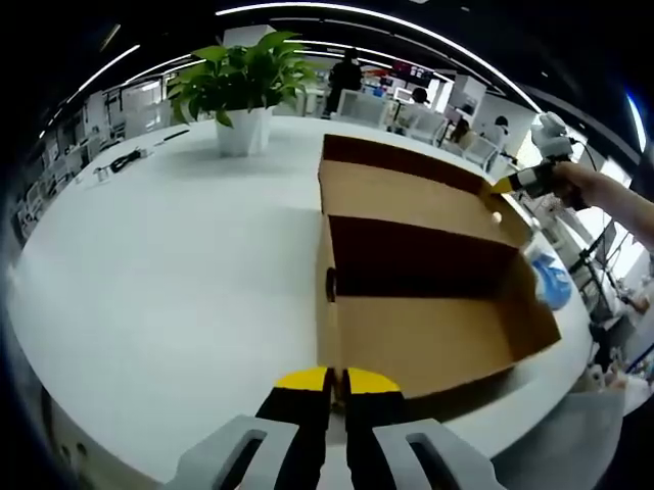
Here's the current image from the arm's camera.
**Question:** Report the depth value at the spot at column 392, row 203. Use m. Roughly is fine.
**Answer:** 0.24 meters

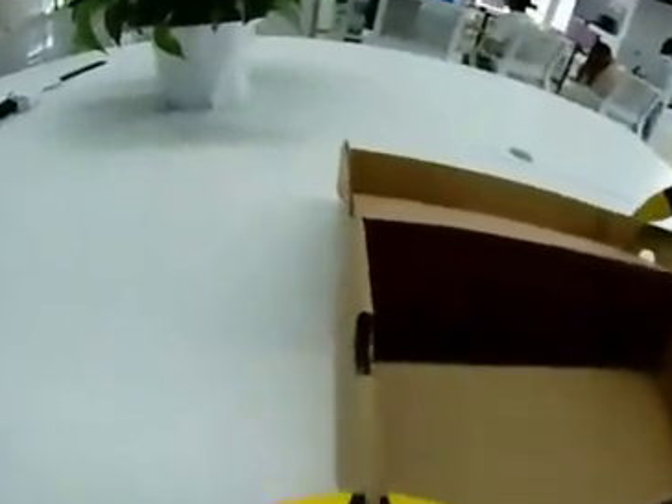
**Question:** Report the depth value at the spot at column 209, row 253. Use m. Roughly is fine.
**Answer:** 0.30 meters

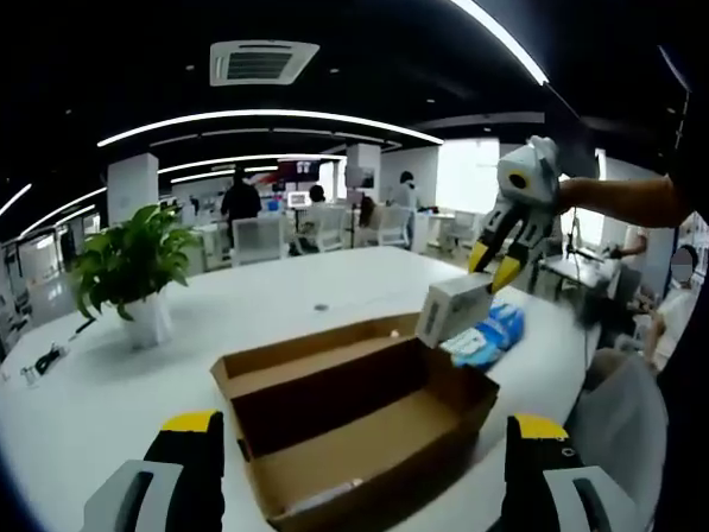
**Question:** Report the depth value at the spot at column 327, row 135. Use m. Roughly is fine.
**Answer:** 5.22 meters

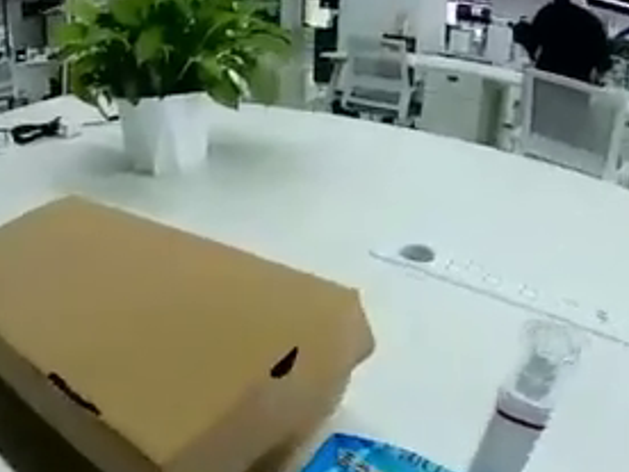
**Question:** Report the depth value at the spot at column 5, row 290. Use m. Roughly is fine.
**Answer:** 0.26 meters

